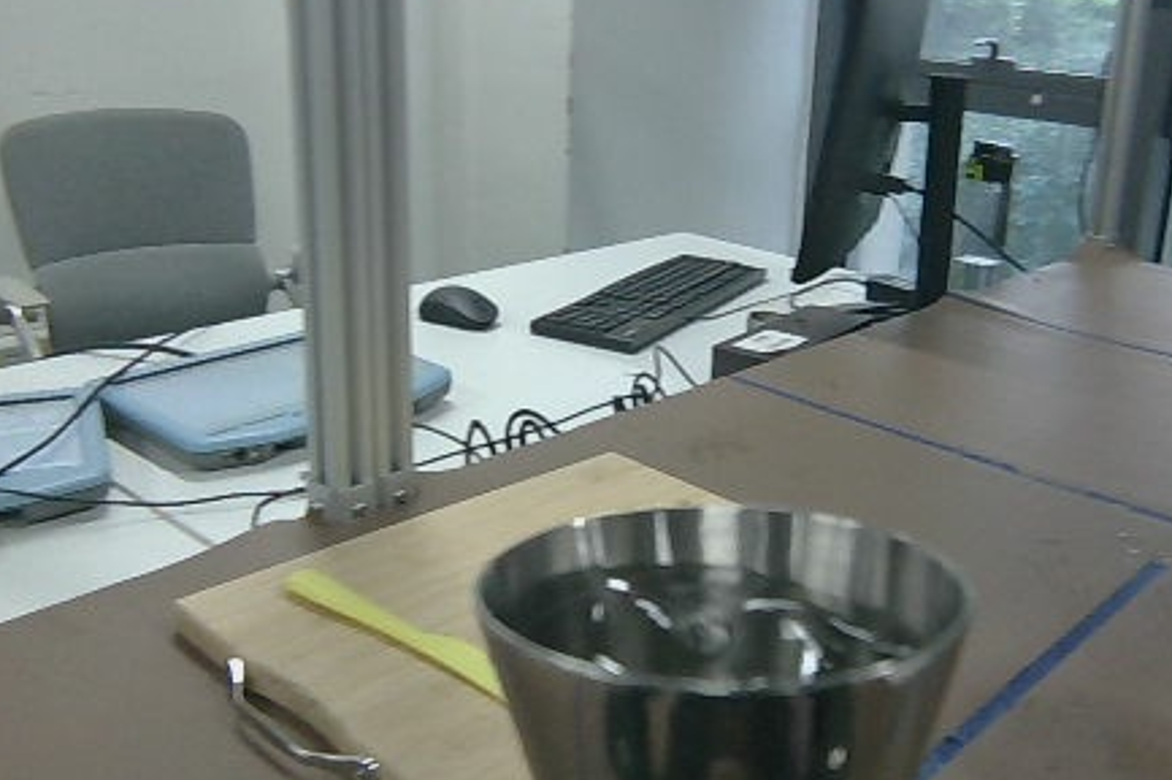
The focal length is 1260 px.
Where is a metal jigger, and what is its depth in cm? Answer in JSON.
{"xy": [645, 708], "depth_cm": 21.1}
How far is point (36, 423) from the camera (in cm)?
111.2
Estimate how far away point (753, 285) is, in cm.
174.1
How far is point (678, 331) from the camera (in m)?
1.543
